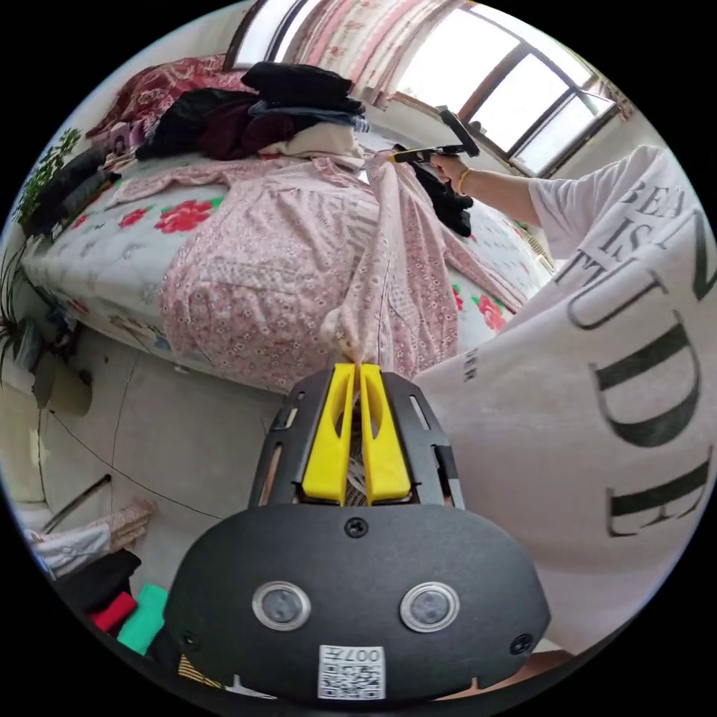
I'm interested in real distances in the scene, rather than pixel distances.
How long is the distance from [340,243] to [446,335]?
11.73 inches

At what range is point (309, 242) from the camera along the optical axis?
1.210ft

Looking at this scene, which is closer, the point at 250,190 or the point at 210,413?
the point at 250,190

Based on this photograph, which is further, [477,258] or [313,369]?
[477,258]

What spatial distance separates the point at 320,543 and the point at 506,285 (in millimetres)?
943

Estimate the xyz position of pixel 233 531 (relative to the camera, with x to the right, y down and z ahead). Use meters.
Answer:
(-0.036, 0.046, 0.040)

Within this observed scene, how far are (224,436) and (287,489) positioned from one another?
1201 millimetres

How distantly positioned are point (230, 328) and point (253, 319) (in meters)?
0.05

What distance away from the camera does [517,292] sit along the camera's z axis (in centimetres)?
71.7

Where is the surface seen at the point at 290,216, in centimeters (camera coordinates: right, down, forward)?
(-16.3, -33.2, 38.3)

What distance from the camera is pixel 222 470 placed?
35.02 inches

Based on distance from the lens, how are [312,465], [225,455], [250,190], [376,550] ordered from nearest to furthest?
[376,550], [312,465], [250,190], [225,455]

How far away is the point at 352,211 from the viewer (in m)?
0.47

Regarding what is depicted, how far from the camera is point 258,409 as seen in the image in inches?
41.61

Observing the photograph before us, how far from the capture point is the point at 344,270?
1.207 feet

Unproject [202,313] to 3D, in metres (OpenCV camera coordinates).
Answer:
(-0.269, -0.086, 0.282)

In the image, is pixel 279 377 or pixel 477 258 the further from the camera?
pixel 477 258

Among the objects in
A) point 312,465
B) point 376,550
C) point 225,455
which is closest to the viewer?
point 376,550

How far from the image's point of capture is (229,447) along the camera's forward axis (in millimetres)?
941

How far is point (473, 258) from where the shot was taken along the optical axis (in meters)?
0.63

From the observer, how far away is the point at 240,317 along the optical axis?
0.30 meters

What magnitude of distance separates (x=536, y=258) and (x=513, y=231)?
0.33 meters

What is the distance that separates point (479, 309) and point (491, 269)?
12.78 inches
